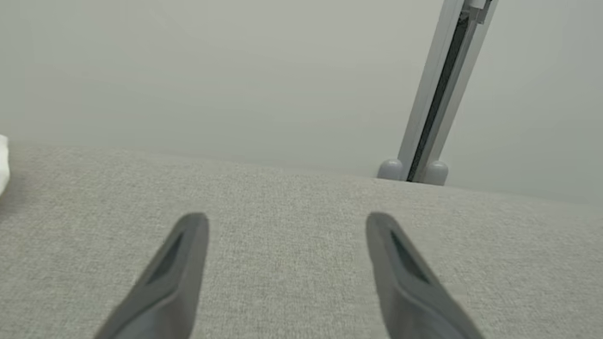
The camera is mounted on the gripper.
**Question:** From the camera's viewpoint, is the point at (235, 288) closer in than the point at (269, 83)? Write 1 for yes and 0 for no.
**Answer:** 1

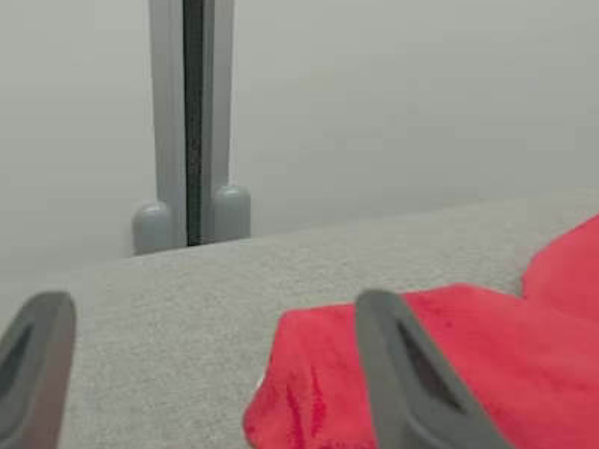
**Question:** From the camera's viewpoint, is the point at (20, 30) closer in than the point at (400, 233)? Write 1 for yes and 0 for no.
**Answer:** 0

